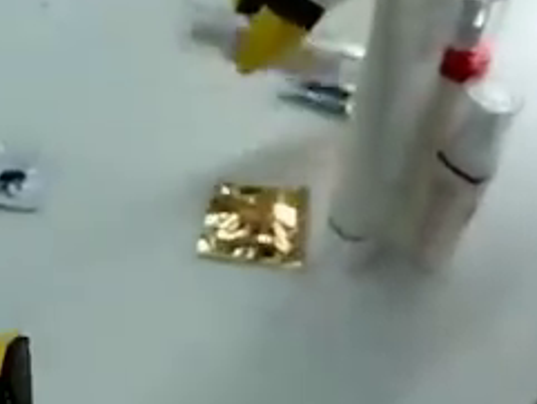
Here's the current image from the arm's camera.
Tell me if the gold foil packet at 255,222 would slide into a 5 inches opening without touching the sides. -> yep
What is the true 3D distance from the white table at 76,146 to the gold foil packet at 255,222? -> About 5.8 inches.
